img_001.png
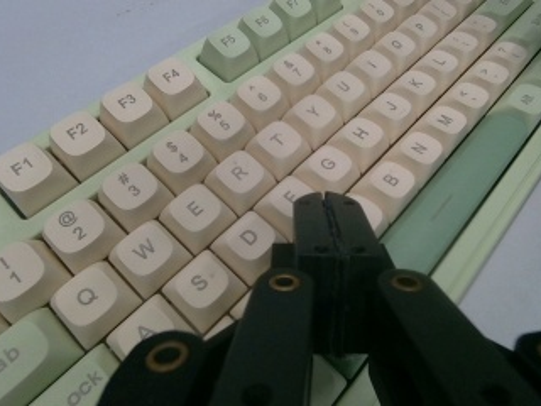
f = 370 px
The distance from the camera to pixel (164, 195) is 12 centimetres.
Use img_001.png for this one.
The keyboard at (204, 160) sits 12 centimetres from the camera.
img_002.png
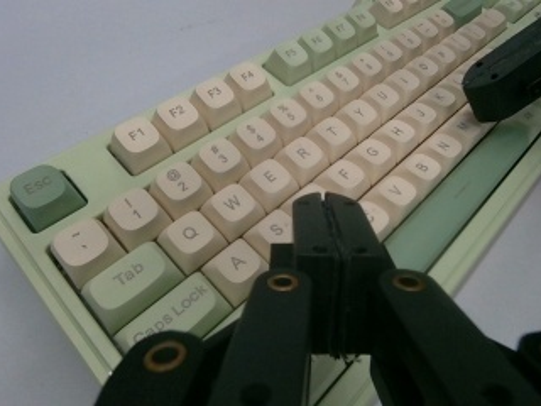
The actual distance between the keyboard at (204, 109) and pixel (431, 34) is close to 14 centimetres.
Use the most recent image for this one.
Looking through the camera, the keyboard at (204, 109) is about 16 centimetres away.
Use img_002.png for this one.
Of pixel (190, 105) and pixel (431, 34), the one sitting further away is pixel (431, 34).
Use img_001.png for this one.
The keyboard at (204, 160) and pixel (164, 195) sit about 2 centimetres from each other.
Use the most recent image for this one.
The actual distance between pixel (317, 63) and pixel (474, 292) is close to 13 centimetres.
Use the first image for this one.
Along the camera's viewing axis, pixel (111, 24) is 22 centimetres out.
